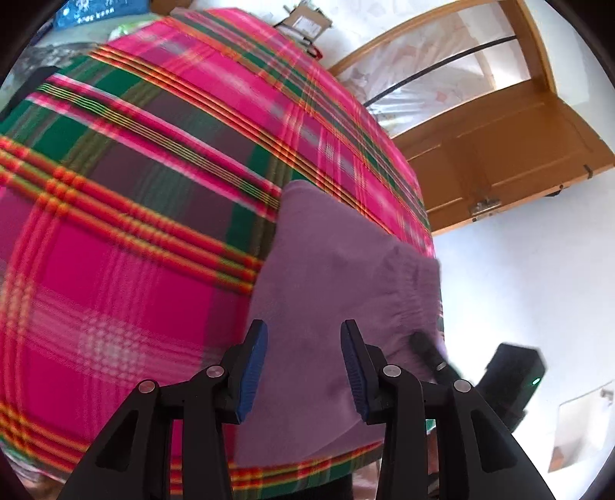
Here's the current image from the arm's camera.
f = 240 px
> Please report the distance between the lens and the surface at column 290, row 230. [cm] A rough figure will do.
~19 cm.
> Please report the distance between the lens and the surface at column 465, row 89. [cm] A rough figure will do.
~112 cm.
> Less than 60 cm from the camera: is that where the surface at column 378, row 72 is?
No.
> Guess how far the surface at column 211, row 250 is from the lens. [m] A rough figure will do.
~0.15 m.
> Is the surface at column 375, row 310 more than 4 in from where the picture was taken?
Yes.
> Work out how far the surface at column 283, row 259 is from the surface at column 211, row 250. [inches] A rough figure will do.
~2 in.
